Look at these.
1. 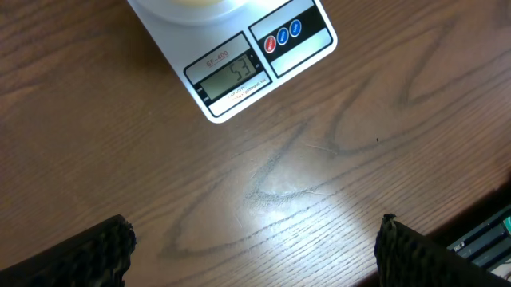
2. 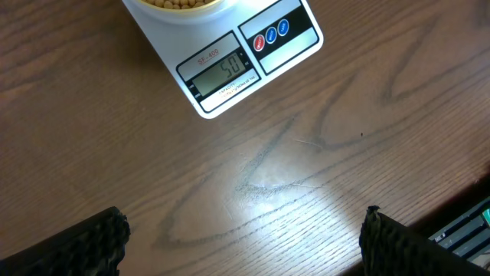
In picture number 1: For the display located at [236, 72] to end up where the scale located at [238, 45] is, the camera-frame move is 0.2 cm to the right, 2.4 cm up and 0.5 cm back.
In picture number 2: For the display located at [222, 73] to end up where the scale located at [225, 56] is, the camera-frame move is 0.3 cm to the right, 1.6 cm up and 0.3 cm back.
